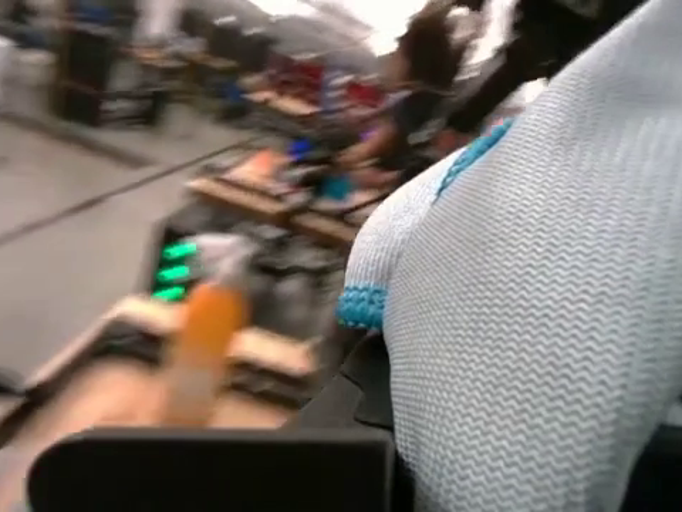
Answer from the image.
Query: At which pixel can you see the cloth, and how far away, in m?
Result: (581, 285), 0.06 m
